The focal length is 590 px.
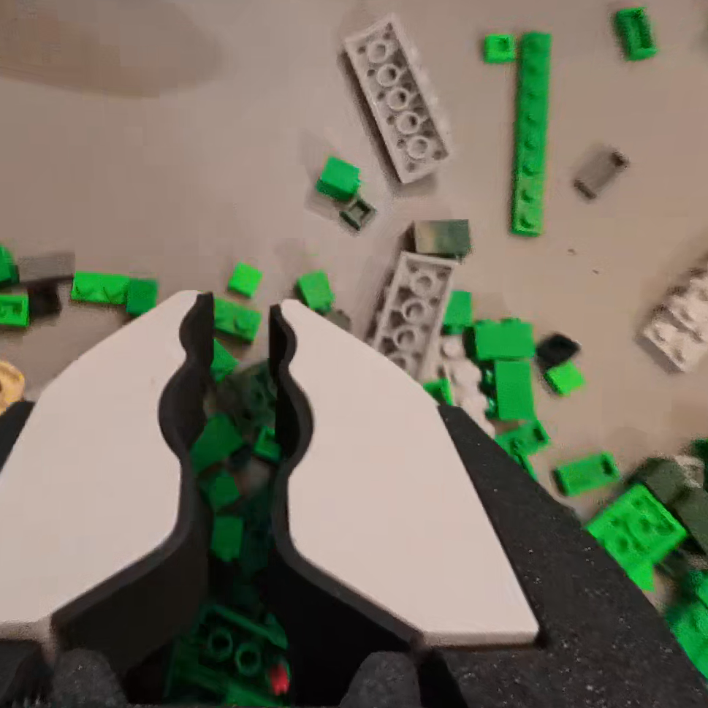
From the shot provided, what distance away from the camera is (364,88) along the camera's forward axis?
181 mm

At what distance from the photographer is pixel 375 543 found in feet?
0.244

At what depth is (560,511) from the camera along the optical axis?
0.274 feet

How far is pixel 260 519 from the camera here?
15.5cm

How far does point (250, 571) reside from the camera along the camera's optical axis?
0.500 feet

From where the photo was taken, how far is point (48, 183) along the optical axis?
16.1cm

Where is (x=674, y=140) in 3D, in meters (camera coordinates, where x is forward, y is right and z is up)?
(0.204, 0.094, 0.066)

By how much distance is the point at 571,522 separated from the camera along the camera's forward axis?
8.2 cm

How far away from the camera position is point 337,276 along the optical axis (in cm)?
17.6

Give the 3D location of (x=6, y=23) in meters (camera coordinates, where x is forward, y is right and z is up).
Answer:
(0.164, -0.109, 0.103)

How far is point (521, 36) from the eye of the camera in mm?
199
